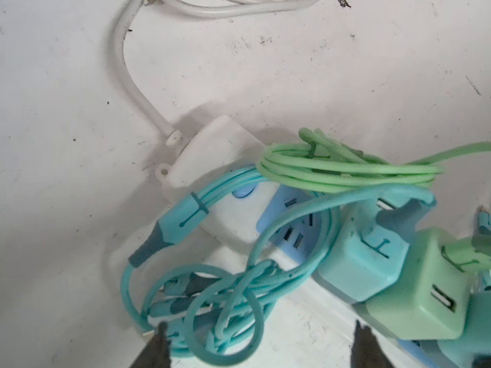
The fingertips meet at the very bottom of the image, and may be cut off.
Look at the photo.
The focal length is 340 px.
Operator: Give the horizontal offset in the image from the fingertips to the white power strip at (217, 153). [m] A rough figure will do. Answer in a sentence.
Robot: The lateral offset of the white power strip at (217, 153) from the gripper fingertips is 0.02 metres left.
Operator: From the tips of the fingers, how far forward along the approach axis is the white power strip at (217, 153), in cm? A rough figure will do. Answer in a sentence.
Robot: The remaining forward travel before the fingers are even with the white power strip at (217, 153) is 10 centimetres.
